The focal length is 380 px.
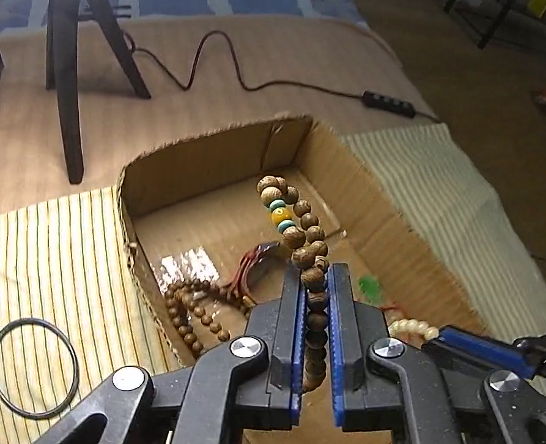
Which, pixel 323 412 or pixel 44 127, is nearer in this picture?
pixel 323 412

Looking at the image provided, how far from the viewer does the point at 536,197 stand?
94.3 cm

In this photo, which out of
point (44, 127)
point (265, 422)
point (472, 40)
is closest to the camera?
point (265, 422)

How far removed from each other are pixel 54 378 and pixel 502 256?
0.41 meters

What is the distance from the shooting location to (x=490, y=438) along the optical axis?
5.7 centimetres

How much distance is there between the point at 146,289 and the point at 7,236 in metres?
0.14

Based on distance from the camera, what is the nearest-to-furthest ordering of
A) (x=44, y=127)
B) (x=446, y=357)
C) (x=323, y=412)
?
(x=446, y=357)
(x=323, y=412)
(x=44, y=127)

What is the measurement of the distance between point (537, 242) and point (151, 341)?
100.6cm

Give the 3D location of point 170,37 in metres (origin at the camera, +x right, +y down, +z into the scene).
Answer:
(-0.128, -0.217, 0.403)

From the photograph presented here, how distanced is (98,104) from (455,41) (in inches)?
61.95

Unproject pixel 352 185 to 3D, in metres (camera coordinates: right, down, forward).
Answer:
(0.061, -0.028, 0.286)

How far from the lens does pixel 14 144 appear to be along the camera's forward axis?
28.4cm

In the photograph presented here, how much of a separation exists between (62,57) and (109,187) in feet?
0.36

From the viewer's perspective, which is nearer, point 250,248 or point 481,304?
point 250,248

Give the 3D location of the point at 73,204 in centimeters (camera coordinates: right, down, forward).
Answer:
(-15.8, -0.9, 26.7)

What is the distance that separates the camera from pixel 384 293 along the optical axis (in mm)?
286

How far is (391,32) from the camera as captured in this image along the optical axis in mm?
1243

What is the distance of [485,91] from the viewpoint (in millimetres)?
1191

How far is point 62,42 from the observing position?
219 mm

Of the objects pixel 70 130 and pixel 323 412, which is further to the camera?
pixel 70 130

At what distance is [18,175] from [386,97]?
0.41 meters

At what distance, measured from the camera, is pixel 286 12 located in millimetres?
513

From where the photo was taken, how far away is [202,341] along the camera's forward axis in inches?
9.18
